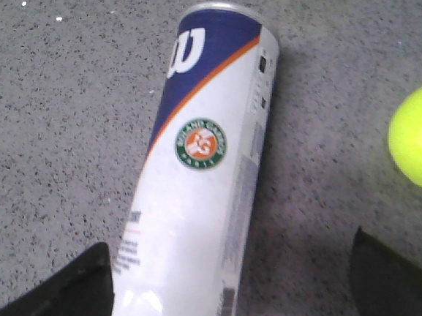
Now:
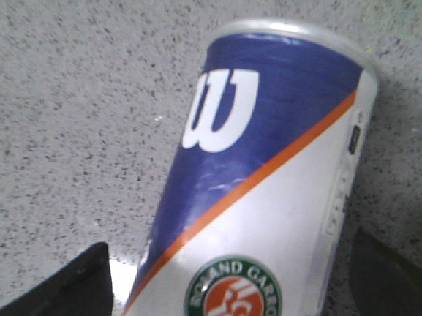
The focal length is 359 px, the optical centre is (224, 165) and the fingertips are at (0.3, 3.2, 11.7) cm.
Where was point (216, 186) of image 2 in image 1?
[186, 88]
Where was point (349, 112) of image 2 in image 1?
[256, 47]
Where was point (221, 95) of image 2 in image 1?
[186, 43]
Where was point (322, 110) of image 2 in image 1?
[240, 43]
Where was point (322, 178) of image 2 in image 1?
[244, 80]
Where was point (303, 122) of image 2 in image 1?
[230, 50]
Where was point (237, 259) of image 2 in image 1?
[200, 119]
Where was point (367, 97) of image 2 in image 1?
[269, 44]
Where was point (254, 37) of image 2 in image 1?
[202, 12]
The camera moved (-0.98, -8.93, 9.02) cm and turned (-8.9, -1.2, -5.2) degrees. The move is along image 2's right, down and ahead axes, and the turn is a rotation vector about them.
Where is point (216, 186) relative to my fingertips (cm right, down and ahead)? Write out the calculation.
Match in image 1: (186, 88)
Lens distortion: small
With the camera's turn undone = (186, 88) rotated by (8.9, 1.2, 5.2) degrees = (202, 24)
Disparity in y = 24 - 186 = -162 px
Pixels from centre = 24 - 165 = -141 px
Depth = (focal length * move down - pixels from centre * move ahead) / disparity = (359 * (-8.93) - (-141) * 9.02) / (-162) = (-3205.87 - (-1271.82)) / (-162) = -1934.05 / (-162) = 11.9 cm
Right of the camera = (x - centre x) * depth / focal length = (216 - 224) * 11.9 / 359 = -0.3 cm
Down from the camera = (y - centre y) * depth / focal length = (186 - 165) * 11.9 / 359 = 0.7 cm
Offset = (right, down, depth) - fingertips = (-0.3, 0.7, 11.9) - (0.3, 3.2, 11.7) = (-0.6, -2.5, 0.2) cm
Is that point where the fingertips would close? no
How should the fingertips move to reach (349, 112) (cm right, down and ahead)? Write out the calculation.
Match in image 1: (256, 47)
Lens distortion: small
With the camera's turn undone = (256, 47) rotated by (8.9, 1.2, 5.2) degrees = (280, -15)
Disparity in y = -15 - 112 = -127 px
Pixels from centre = -15 - 165 = -180 px
Depth = (focal length * move down - pixels from centre * move ahead) / disparity = (359 * (-8.93) - (-180) * 9.02) / (-127) = (-3205.87 - (-1623.6)) / (-127) = -1582.27 / (-127) = 12.5 cm
Right of the camera = (x - centre x) * depth / focal length = (349 - 224) * 12.5 / 359 = 4.4 cm
Down from the camera = (y - centre y) * depth / focal length = (112 - 165) * 12.5 / 359 = -1.8 cm
Offset = (right, down, depth) - fingertips = (4.4, -1.8, 12.5) - (0.3, 3.2, 11.7) = (4.1, -5.0, 0.8) cm
Is that point where the fingertips would close? no
